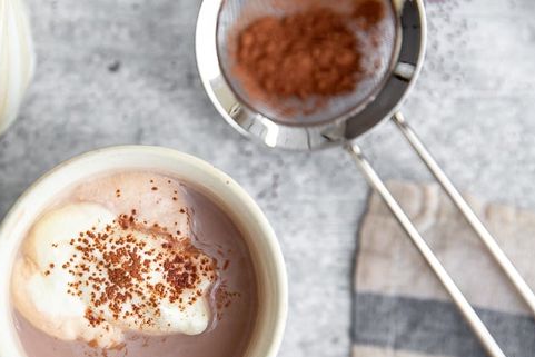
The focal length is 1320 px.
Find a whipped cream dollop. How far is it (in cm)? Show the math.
Location: (110, 275)
Edges: (15, 266), (212, 284)
Span in the image = √((212 − 15)² + (284 − 266)²) = 198 px
True span ≈ 6.0 cm
Depth = focal length × true span ÷ span in the image = 1320 × 6.0 ÷ 198 = 40.0 cm
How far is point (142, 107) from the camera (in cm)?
46.3
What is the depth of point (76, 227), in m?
0.396
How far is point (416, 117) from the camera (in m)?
0.468
